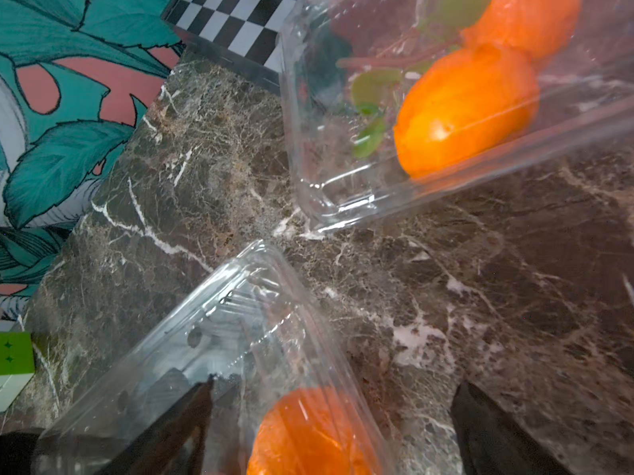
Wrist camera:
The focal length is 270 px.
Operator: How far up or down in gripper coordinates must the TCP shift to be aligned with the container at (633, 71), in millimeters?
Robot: 100 mm up
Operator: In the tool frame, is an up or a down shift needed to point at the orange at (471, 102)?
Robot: up
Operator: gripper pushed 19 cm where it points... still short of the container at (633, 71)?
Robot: no
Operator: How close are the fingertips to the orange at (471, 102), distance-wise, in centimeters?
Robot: about 11.3 cm
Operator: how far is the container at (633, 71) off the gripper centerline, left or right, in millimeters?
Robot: 154 mm to the right
